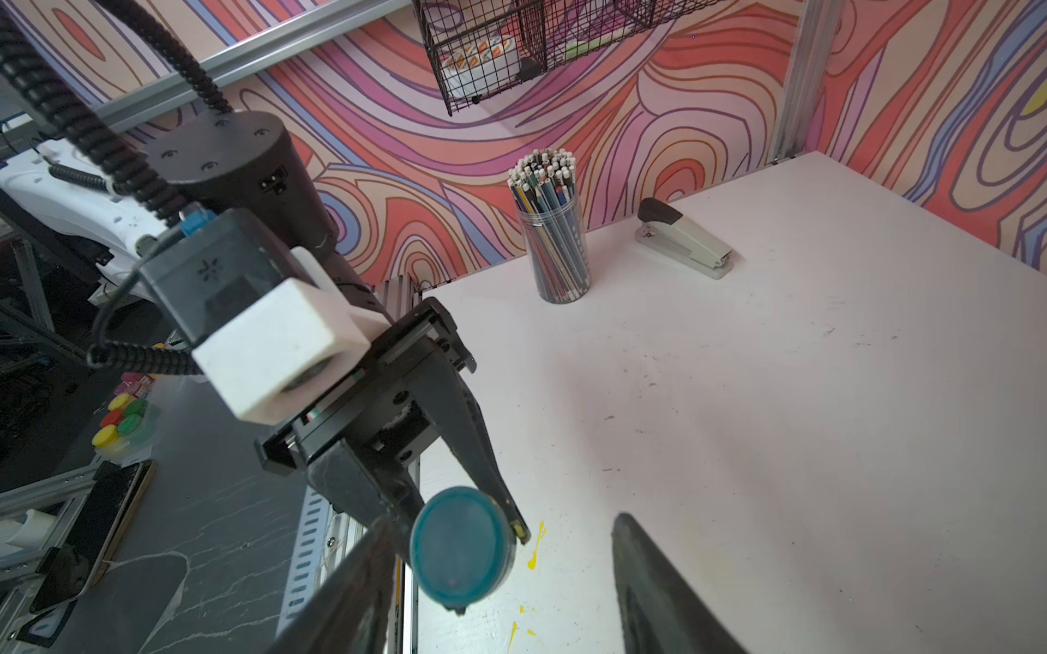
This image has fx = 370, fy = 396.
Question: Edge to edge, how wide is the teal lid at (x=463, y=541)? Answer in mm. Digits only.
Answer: 34

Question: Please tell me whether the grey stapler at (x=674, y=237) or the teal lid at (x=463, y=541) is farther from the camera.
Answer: grey stapler

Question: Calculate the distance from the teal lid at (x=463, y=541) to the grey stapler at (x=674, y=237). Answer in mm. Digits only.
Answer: 509

